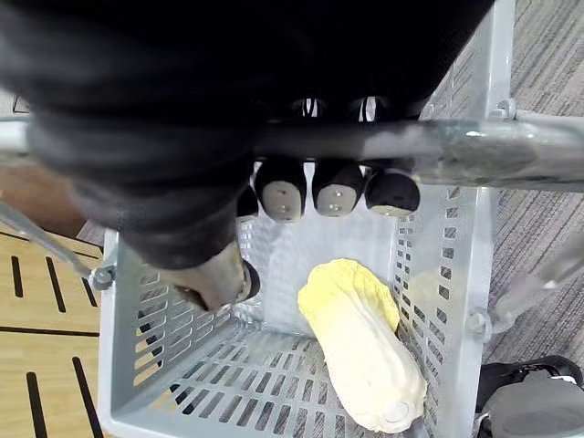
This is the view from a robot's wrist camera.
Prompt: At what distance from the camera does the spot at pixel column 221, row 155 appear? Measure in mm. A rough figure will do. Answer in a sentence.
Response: The camera is 58 mm from the spot at pixel column 221, row 155.

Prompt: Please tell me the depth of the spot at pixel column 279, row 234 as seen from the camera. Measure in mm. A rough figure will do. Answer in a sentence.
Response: The camera is 390 mm from the spot at pixel column 279, row 234.

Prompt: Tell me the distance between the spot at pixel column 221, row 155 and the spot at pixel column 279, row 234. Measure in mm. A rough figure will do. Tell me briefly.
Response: roughly 332 mm

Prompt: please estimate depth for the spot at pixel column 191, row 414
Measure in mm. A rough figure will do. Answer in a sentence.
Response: Its depth is about 232 mm.

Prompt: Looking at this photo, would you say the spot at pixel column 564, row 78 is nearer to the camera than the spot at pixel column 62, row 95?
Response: no

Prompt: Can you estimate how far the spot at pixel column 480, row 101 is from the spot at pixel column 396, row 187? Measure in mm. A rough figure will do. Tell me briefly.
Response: Approximately 110 mm.

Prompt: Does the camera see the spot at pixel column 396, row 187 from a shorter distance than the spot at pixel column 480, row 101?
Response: yes

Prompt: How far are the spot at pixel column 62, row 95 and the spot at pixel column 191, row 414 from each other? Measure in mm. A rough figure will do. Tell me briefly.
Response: Close to 262 mm.

